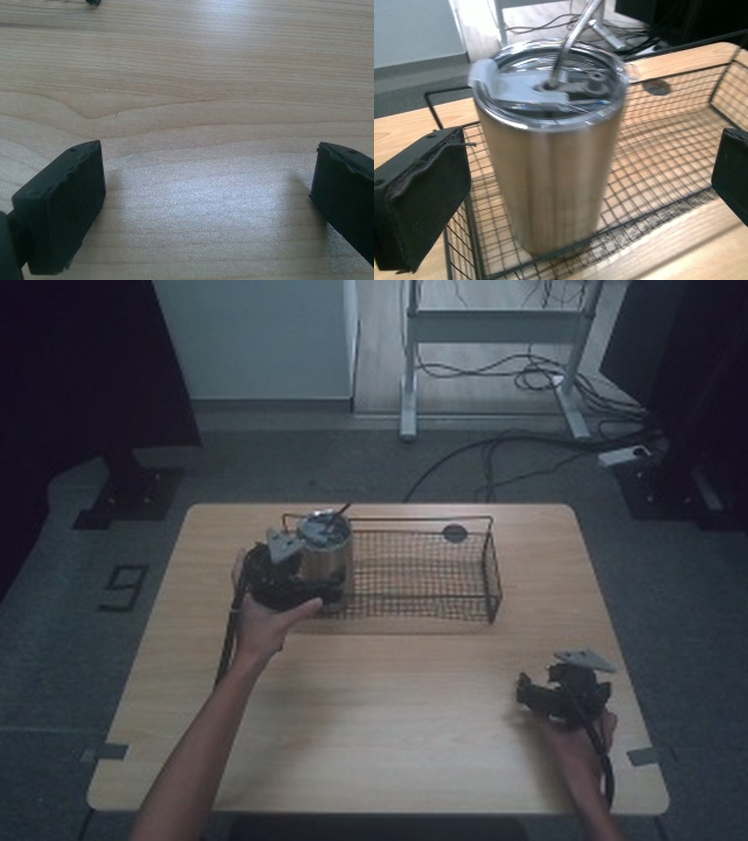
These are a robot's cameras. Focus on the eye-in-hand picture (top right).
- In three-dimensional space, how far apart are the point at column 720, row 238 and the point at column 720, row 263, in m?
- 0.024 m
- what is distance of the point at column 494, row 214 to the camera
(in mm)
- 264 mm
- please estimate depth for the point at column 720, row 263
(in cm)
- 22.1 cm
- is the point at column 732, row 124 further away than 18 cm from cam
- Yes
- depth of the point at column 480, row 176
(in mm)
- 297 mm
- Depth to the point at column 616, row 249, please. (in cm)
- 23.4 cm
